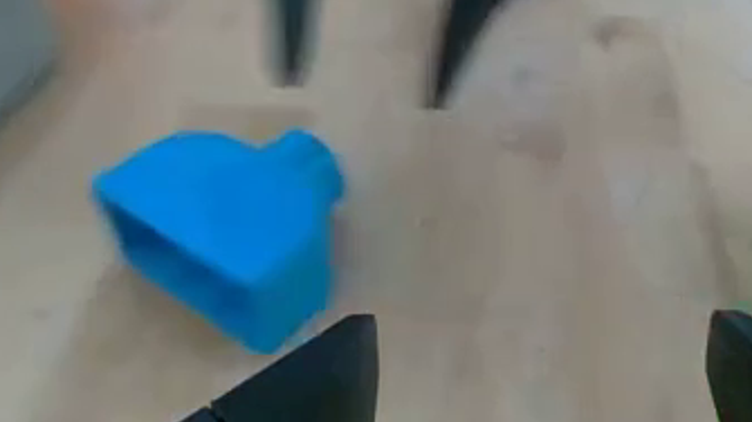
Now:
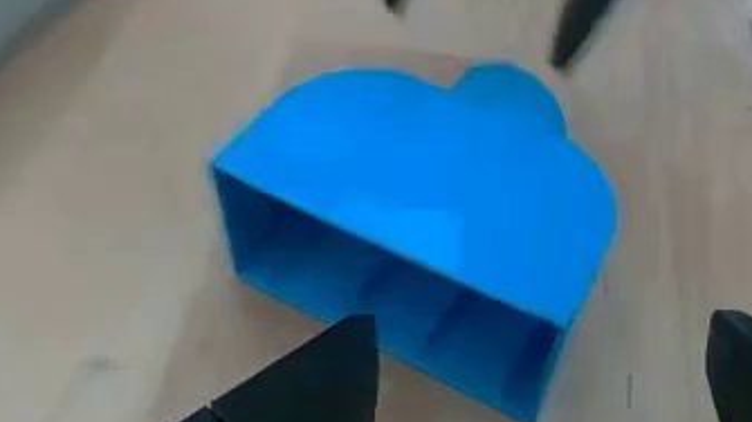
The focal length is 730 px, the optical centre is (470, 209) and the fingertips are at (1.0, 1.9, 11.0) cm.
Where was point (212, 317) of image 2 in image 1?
[112, 284]
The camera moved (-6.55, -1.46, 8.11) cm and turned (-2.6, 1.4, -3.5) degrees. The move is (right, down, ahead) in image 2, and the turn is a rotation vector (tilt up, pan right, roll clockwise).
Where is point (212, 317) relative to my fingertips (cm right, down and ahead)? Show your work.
Match in image 1: (112, 284)
Lens distortion: small
Without the rotation = (112, 284) rotated by (2.6, -1.4, 3.5) degrees = (88, 229)
Shift in x = 88 - 212 = -124 px
Pixels from centre = 88 - 470 = -382 px
Depth = (focal length * move right - pixels from centre * move ahead) / shift = (730 * (-6.55) - (-382) * 8.11) / (-124) = (-4781.5 - (-3098.02)) / (-124) = -1683.48 / (-124) = 13.6 cm
Right of the camera = (x - centre x) * depth / focal length = (212 - 470) * 13.6 / 730 = -4.8 cm
Down from the camera = (y - centre y) * depth / focal length = (317 - 209) * 13.6 / 730 = 2.0 cm
From the fingertips = (right, down, depth) - fingertips = (-4.8, 2.0, 13.6) - (1.0, 1.9, 11.0) = (-5.8, 0.1, 2.6) cm
Between the fingers? no
